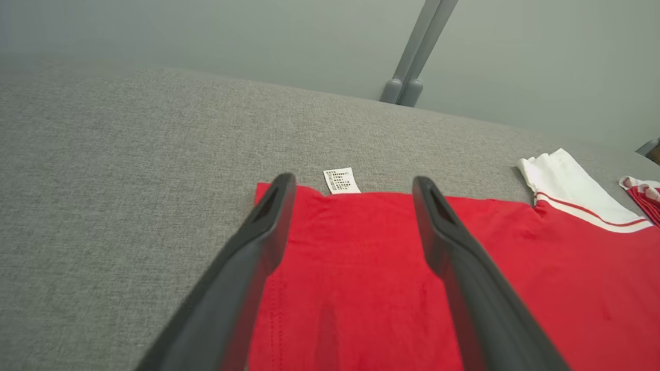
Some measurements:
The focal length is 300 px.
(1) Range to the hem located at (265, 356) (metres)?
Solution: 0.148 m, roughly.
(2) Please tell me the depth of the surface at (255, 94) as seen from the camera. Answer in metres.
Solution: Somewhere near 0.284 m.
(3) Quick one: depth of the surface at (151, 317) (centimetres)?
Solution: Its depth is about 15.0 cm.
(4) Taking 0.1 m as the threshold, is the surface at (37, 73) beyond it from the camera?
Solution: Yes.
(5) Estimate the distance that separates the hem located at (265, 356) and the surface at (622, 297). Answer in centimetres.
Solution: It's about 28.0 cm.
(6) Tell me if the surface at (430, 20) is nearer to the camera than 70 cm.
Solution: Yes.
